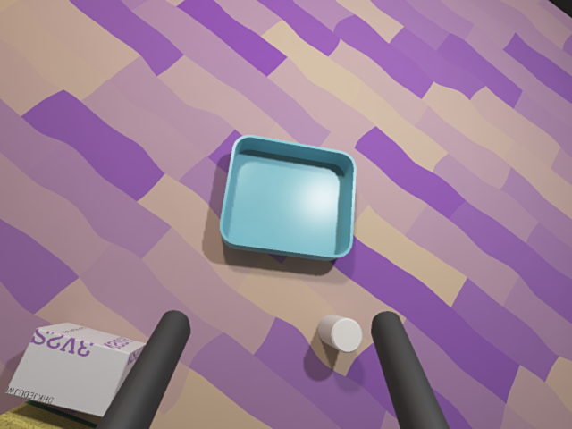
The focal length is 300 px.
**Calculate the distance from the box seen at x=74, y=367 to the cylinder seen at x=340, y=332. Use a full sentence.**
As the crow flies, the box seen at x=74, y=367 to the cylinder seen at x=340, y=332 is 20.2 cm.

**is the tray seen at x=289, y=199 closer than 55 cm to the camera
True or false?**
True.

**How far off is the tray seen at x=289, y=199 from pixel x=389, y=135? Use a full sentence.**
In the real scene, pixel x=389, y=135 and the tray seen at x=289, y=199 are separated by 15.2 cm, point to point.

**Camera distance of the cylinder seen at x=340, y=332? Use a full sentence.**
In this image, the depth of the cylinder seen at x=340, y=332 is roughly 25.3 cm.

